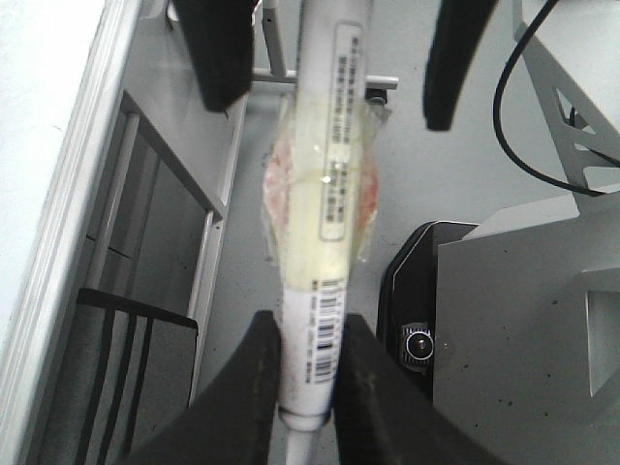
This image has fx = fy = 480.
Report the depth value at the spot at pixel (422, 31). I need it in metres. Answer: 1.267
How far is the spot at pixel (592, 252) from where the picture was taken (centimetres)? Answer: 50.6
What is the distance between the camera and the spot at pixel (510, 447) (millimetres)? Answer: 581
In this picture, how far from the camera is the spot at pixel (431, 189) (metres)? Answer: 1.127
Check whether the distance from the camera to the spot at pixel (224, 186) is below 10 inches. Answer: No.
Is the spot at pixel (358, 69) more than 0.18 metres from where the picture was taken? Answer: No.
